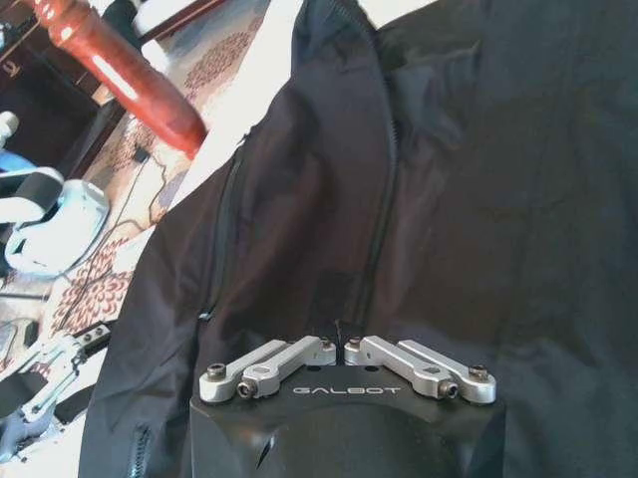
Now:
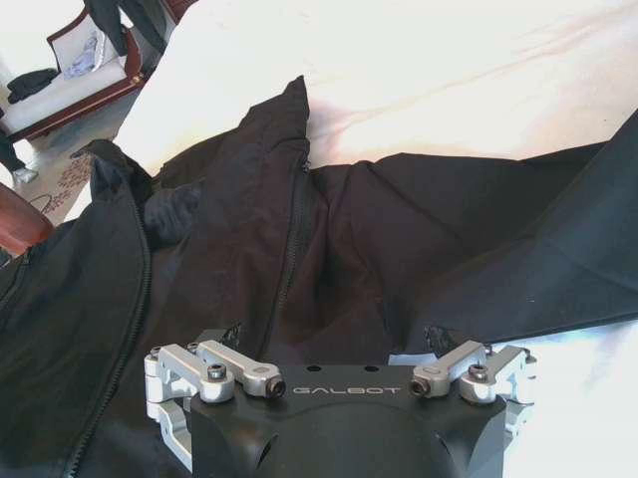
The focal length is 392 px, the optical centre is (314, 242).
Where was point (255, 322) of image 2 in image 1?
[507, 241]
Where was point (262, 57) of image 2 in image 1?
out of view
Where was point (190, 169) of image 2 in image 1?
[384, 45]
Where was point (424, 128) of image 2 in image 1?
out of view
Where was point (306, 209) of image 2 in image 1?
[576, 95]
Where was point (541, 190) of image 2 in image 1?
out of view
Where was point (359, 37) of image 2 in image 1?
out of view
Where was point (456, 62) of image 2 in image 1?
out of view
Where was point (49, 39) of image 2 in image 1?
out of view
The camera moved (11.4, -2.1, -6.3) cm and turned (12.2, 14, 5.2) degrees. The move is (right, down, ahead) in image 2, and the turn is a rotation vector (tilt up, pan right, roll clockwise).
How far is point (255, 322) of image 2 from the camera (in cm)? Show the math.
Match in image 1: (507, 241)
Lens distortion: small
Without the rotation = (507, 241) rotated by (-12.2, -14, -5.2) degrees = (404, 310)
Shift in x = 404 − 255 = 149 px
Pixels from centre = 404 − 314 = 90 px
Depth = (focal length × move right − pixels from centre × move ahead) ÷ shift = (392 × 11.4 − 90 × (-6.3)) ÷ 149 = (4468.8 − (-567)) ÷ 149 = 5035.8 ÷ 149 = 33.8 cm
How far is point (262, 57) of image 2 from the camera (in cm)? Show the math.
Match in image 1: out of view, so can't triangulate
Depth ≈ 78.8 cm
